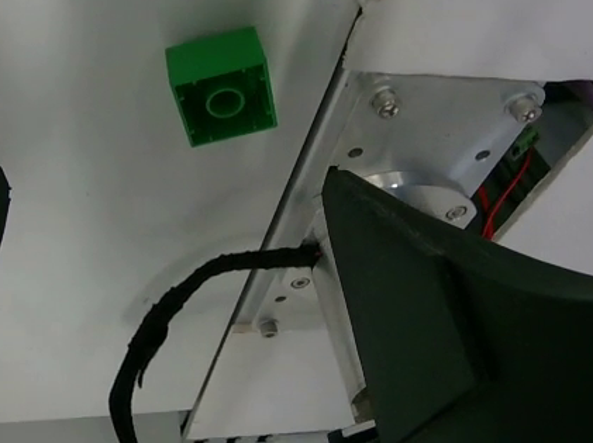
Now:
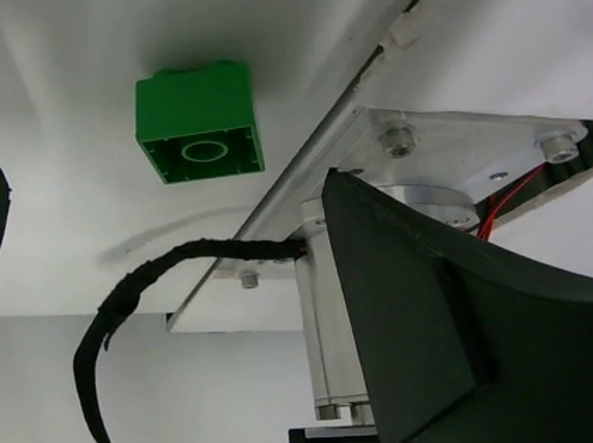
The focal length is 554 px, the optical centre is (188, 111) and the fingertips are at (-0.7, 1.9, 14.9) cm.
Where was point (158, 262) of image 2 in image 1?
[182, 287]
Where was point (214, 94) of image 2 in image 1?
[230, 43]
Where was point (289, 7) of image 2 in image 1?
out of view
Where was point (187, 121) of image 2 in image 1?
[210, 67]
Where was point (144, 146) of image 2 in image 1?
[176, 92]
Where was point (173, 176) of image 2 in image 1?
[199, 136]
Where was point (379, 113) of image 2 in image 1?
[367, 76]
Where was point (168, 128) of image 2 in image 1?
[195, 74]
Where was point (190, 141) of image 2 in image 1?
[214, 88]
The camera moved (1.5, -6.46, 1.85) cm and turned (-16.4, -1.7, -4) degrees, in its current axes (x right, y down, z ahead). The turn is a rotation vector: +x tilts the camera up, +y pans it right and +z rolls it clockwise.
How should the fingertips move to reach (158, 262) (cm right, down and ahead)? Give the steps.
Match in image 1: (182, 287)
Lens distortion: small
Without the rotation = (182, 287) rotated by (16.4, 1.7, 4) degrees = (192, 123)
Shift in y = 123 - 262 = -139 px
Pixels from centre = 123 - 111 = 12 px
Depth = (focal length · move down - pixels from centre · move ahead) / shift = (554 · (-6.46) - 12 · 1.85) / (-139) = (-3578.84 - 22.2) / (-139) = -3601.04 / (-139) = 25.9 cm
Right of the camera = (x - centre x) · depth / focal length = (158 - 188) · 25.9 / 554 = -1.4 cm
Down from the camera = (y - centre y) · depth / focal length = (262 - 111) · 25.9 / 554 = 7.1 cm
From the fingertips = (right, down, depth) - fingertips = (-1.4, 7.1, 25.9) - (-0.7, 1.9, 14.9) = (-0.7, 5.2, 11.0) cm
Would closing now pinch that exact spot? no
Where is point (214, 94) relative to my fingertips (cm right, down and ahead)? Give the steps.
Match in image 1: (230, 43)
Lens distortion: small
Without the rotation = (230, 43) rotated by (16.4, 1.7, 4) degrees = (262, -125)
Shift in y = -125 - 94 = -219 px
Pixels from centre = -125 - 111 = -236 px
Depth = (focal length · move down - pixels from centre · move ahead) / shift = (554 · (-6.46) - (-236) · 1.85) / (-219) = (-3578.84 - (-436.6)) / (-219) = -3142.24 / (-219) = 14.3 cm
Right of the camera = (x - centre x) · depth / focal length = (214 - 188) · 14.3 / 554 = 0.7 cm
Down from the camera = (y - centre y) · depth / focal length = (94 - 111) · 14.3 / 554 = -0.4 cm
From the fingertips = (right, down, depth) - fingertips = (0.7, -0.4, 14.3) - (-0.7, 1.9, 14.9) = (1.4, -2.3, -0.6) cm
Would closing now pinch that exact spot? no
